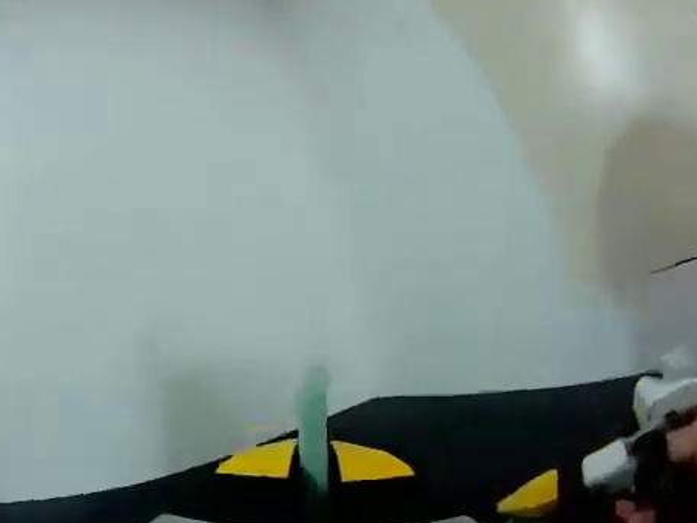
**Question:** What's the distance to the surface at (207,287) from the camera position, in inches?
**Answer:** 24.3

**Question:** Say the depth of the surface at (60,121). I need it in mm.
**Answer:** 461

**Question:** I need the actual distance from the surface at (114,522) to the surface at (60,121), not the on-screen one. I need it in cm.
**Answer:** 78.6

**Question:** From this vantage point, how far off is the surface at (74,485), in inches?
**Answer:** 12.6

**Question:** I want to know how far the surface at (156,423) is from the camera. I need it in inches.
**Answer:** 18.6

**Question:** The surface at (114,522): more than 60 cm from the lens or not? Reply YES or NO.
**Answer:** NO.

